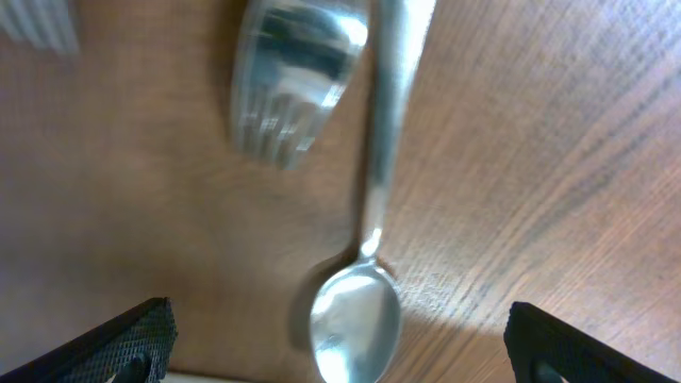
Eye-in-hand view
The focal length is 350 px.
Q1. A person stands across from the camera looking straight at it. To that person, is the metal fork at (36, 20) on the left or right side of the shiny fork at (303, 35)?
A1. right

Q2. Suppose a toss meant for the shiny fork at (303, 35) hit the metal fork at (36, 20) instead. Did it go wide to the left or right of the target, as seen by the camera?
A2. left

